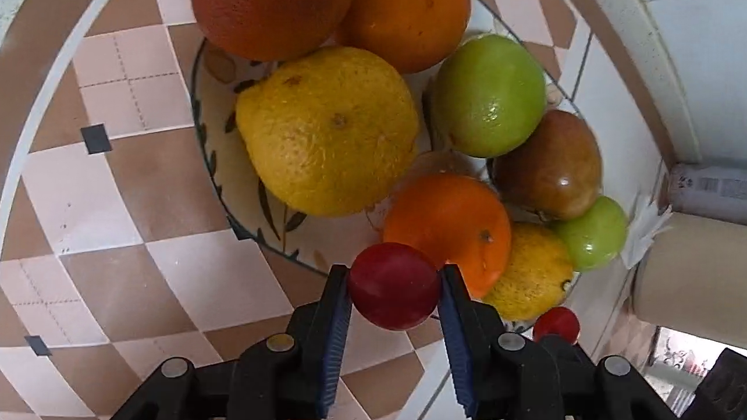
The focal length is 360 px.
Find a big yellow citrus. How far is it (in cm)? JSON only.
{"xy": [327, 130], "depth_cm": 10.0}
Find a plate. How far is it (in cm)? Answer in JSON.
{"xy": [227, 158], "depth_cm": 12.7}
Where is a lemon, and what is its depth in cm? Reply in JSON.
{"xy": [535, 274], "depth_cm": 16.8}
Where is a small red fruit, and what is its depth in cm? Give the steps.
Pixel: (394, 284)
Edge pixels: (360, 253), (426, 318)
Size in pixels = √((426 − 360)² + (318 − 253)²) = 93 px
Real size ≈ 3.0 cm
Depth = focal length × real size / size in pixels = 360 × 3.0 / 93 = 11.6 cm
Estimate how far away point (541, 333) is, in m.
0.18
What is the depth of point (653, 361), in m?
0.48
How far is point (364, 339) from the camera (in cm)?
19.0
